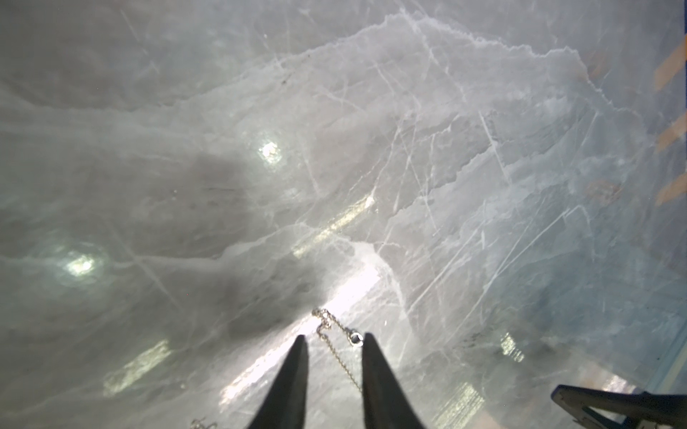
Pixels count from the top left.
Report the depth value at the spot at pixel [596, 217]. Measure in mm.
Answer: roughly 196 millimetres
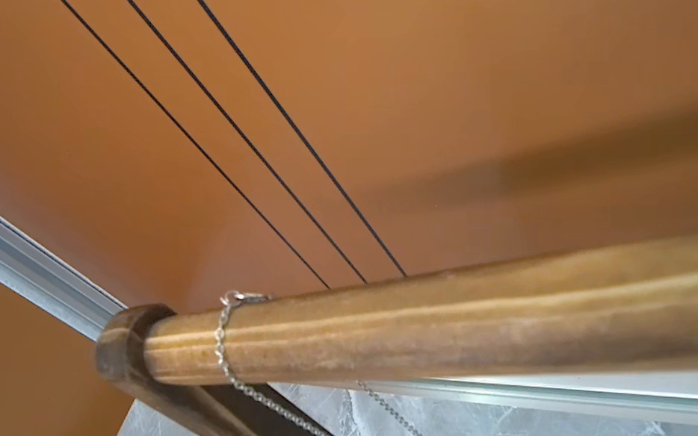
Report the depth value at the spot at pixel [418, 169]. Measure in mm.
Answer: roughly 266 millimetres
